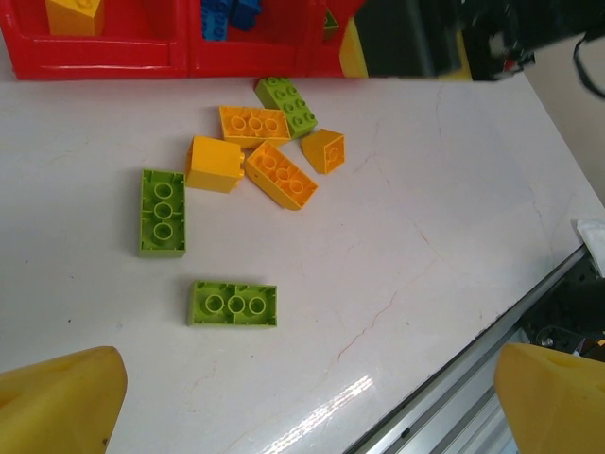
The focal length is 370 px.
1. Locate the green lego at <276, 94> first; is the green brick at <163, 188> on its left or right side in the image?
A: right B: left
B
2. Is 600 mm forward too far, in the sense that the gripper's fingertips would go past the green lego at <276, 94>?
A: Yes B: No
A
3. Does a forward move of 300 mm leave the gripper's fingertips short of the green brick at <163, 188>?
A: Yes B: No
B
